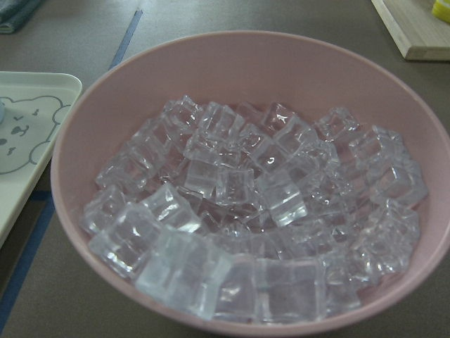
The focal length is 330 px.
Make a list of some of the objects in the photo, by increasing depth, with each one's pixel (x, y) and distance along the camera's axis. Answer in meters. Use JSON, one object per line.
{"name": "clear ice cube", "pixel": [188, 273], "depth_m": 0.114}
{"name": "clear ice cube", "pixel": [241, 263], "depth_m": 0.127}
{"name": "clear ice cube", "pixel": [290, 291], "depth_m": 0.131}
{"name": "clear ice cube", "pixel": [126, 244], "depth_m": 0.135}
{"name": "clear ice cube", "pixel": [99, 214], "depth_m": 0.150}
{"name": "clear ice cube", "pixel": [166, 204], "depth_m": 0.164}
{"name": "clear ice cube", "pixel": [283, 200], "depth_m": 0.198}
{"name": "clear ice cube", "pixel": [233, 186], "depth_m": 0.213}
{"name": "clear ice cube", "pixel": [201, 177], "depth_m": 0.214}
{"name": "clear ice cube", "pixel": [268, 155], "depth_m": 0.226}
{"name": "clear ice cube", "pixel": [339, 121], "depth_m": 0.227}
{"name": "clear ice cube", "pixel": [297, 134], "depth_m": 0.228}
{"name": "clear ice cube", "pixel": [219, 122], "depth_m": 0.235}
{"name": "pink plastic bowl", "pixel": [311, 77], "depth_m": 0.237}
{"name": "clear ice cube", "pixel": [277, 116], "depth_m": 0.248}
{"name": "clear ice cube", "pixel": [250, 114], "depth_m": 0.250}
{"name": "white bear tray", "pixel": [36, 105], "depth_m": 0.328}
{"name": "wooden cutting board", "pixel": [418, 35], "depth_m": 0.391}

